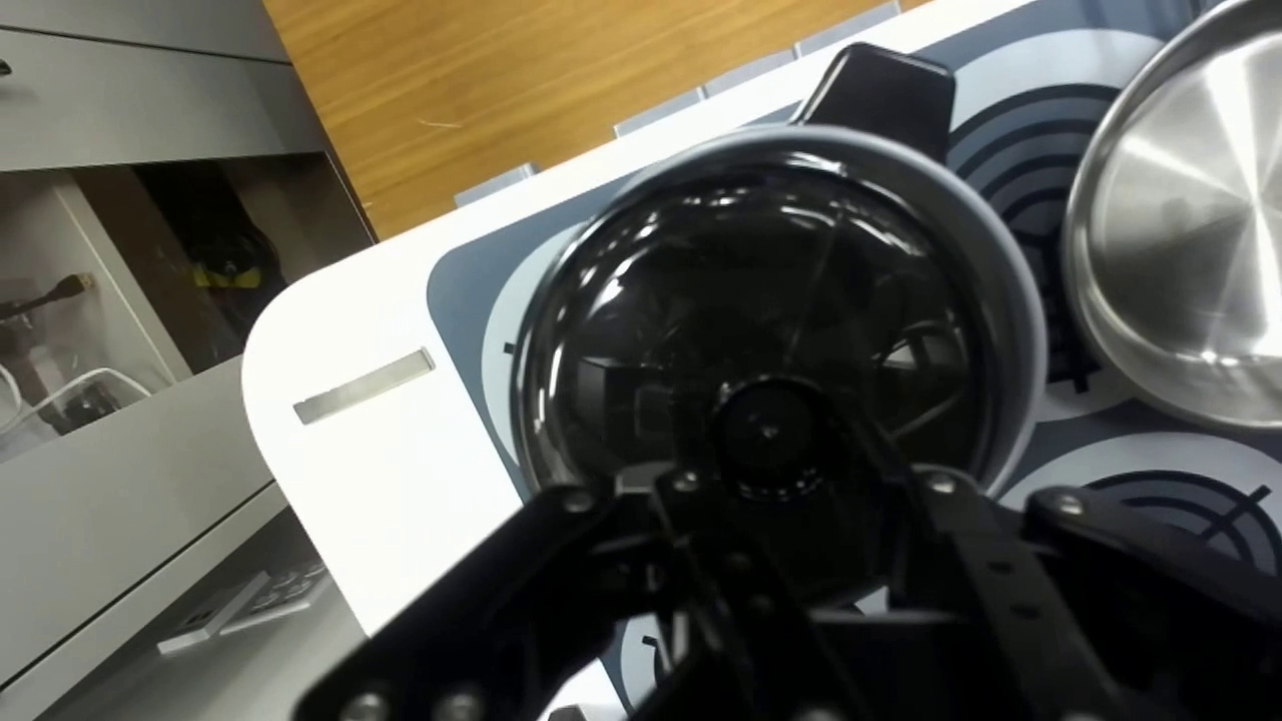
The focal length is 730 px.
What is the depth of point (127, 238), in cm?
78.1
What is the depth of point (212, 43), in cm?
81.2
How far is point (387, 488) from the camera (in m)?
0.278
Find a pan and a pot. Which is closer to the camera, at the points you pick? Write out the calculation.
Pan: pixel (1191, 230), depth ~ 20.8 cm
Pot: pixel (1013, 300), depth ~ 16.0 cm
Compare the depths: 16.0 < 20.8
Closer: pot
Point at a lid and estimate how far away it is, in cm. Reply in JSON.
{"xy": [732, 279], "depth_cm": 16.3}
